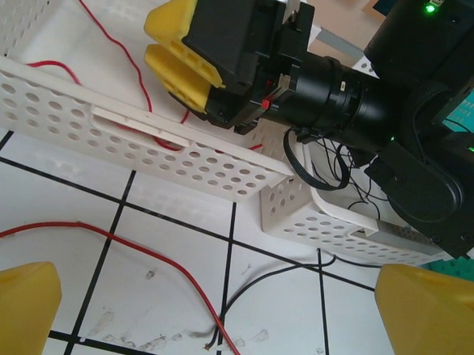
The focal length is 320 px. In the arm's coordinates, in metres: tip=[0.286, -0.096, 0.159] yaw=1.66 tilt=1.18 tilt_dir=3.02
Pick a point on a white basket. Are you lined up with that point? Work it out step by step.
White basket: at (24, 17)
Where the gripper would land if lowered vertically: (106, 348)
Error right in the picture ≈ -0.127 m
Error up in the picture ≈ 0.237 m
Picture right, in the arm's axes = (cos(yaw), sin(yaw)) = (cos(1.66), sin(1.66)) = (-0.089, 0.996)
Picture up, in the arm's axes = (-sin(yaw), cos(yaw)) = (-0.996, -0.089)
Move = error right × picture right + error up × picture up = -0.127 × (-0.089, 0.996) + 0.237 × (-0.996, -0.089) = (-0.225, -0.148) m
Goal = tip + move = (0.286, -0.096) + (-0.225, -0.148) = (0.061, -0.244) m
Length of the move = √((-0.225)² + (-0.148)²) = 0.269 m
Lined up (within 0.02 m)? 0.269 ≥ 0.02, so no
